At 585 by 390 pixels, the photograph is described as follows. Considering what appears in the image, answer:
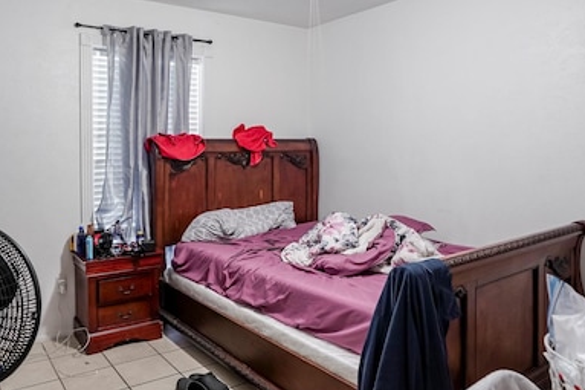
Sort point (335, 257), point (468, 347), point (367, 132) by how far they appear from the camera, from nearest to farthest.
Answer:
point (468, 347) → point (335, 257) → point (367, 132)

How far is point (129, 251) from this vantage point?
3377 millimetres

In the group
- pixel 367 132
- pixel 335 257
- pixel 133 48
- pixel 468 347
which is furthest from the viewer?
pixel 367 132

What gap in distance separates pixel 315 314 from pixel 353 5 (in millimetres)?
2777

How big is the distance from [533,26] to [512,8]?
0.67ft

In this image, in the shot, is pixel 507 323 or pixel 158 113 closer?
pixel 507 323

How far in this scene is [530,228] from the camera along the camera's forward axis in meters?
3.21

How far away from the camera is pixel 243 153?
4173 millimetres

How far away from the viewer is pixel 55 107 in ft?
11.0

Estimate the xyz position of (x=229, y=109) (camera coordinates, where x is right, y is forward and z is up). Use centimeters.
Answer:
(-59, 426, 79)

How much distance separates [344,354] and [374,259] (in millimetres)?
756

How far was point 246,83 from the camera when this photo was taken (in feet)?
14.3

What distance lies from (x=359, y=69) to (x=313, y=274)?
2231 mm

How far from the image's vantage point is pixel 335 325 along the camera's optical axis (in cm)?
231

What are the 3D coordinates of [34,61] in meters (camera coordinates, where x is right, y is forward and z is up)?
(-1.89, 3.22, 0.97)

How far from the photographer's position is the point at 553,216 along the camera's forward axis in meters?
3.09

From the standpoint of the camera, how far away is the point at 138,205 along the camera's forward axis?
364 cm

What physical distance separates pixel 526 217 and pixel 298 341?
1.80 metres

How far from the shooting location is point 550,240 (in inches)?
101

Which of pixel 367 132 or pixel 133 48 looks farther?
pixel 367 132

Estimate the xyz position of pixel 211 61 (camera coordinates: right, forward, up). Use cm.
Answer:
(-73, 411, 120)

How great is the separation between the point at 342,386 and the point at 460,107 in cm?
224

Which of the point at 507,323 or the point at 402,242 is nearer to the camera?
the point at 507,323
